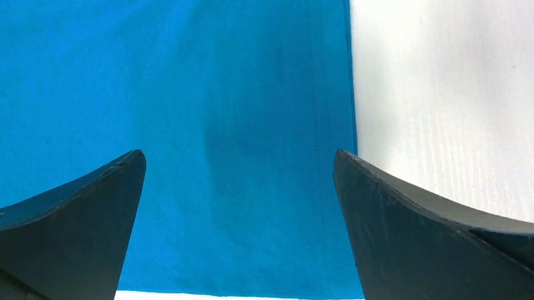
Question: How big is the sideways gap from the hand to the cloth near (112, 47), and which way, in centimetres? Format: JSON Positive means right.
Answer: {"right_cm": -8.2}

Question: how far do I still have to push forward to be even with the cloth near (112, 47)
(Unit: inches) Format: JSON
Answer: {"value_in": 3.5}

